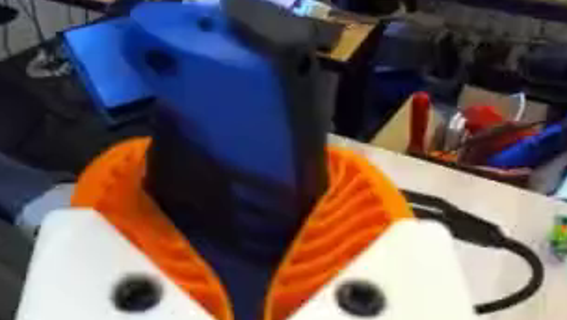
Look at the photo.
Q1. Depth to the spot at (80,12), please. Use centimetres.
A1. 305.9

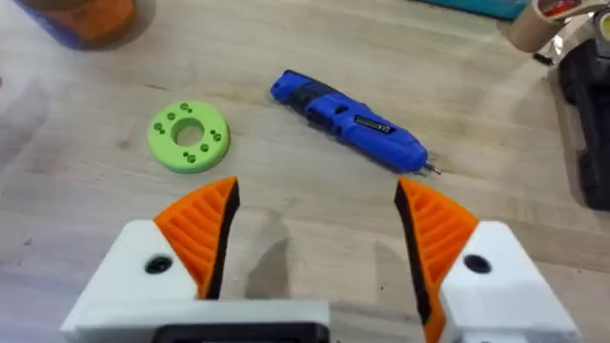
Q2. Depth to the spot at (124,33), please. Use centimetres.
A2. 43.7

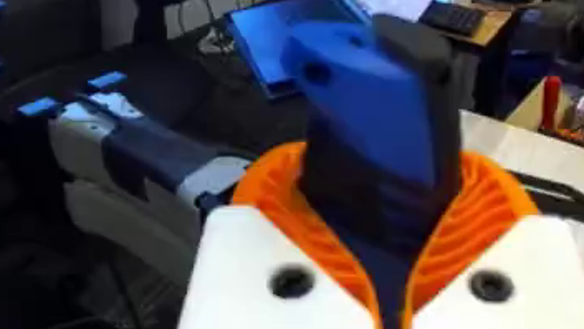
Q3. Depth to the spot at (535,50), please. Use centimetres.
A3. 276.0

